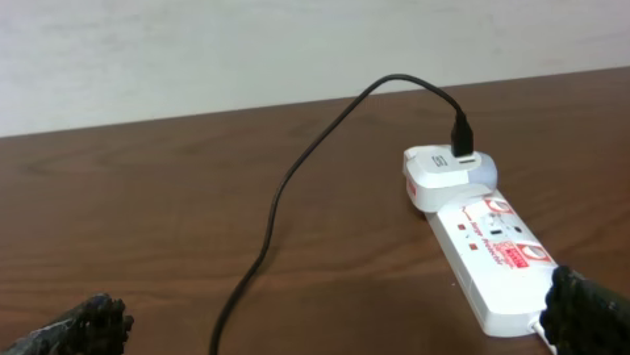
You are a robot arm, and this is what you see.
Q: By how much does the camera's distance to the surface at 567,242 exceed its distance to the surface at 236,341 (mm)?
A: 46
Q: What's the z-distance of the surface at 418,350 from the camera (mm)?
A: 267
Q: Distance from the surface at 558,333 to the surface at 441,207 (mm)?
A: 255
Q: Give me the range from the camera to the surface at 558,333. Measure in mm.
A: 90
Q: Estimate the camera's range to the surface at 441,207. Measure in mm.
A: 339
